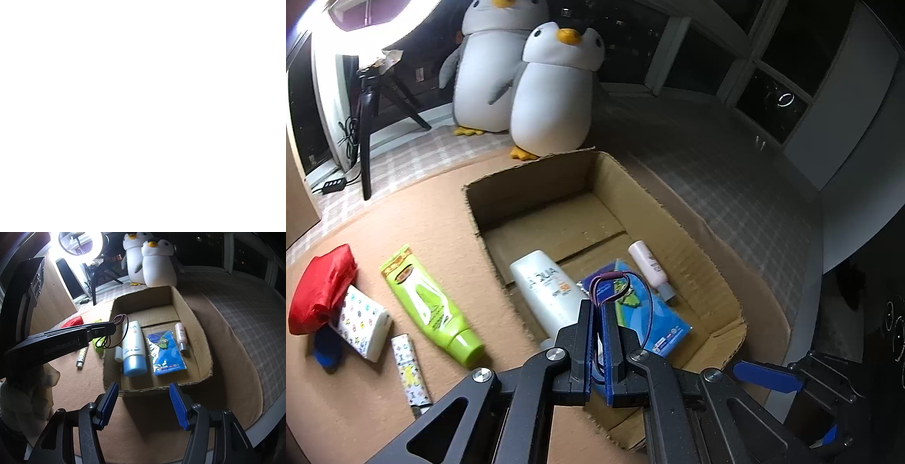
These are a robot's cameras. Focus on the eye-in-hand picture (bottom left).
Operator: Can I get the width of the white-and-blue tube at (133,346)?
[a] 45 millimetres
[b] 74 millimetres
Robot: a
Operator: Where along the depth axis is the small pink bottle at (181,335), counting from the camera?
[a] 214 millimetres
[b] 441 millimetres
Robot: a
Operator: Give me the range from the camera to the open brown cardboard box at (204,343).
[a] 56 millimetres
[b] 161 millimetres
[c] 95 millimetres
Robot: b
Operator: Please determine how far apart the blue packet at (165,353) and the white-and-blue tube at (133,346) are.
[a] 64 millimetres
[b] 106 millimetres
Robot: a
